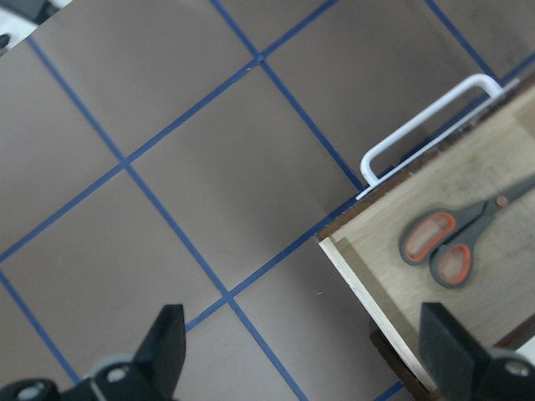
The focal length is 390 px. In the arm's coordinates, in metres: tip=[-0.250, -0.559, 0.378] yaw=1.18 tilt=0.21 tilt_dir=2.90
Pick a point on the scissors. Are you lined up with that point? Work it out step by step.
Scissors: pixel (443, 237)
Going straight down, the gripper lands at: (288, 271)
Error right in the image ~ 0.163 m
Error up in the image ~ 0.043 m
Image right, in the arm's axes = (cos(yaw), sin(yaw)) = (cos(1.18), sin(1.18)) = (0.381, 0.925)
Image up, in the arm's axes = (-sin(yaw), cos(yaw)) = (-0.925, 0.381)
Move = error right * image right + error up * image up = 0.163 * (0.381, 0.925) + 0.043 * (-0.925, 0.381) = (0.022, 0.167) m
Target = tip + move = (-0.250, -0.559) + (0.022, 0.167) = (-0.228, -0.392) m
Length of the move = sqrt(0.022**2 + 0.167**2) = 0.168 m
Lined up (within 0.02 m)? 0.168 >= 0.02, so no
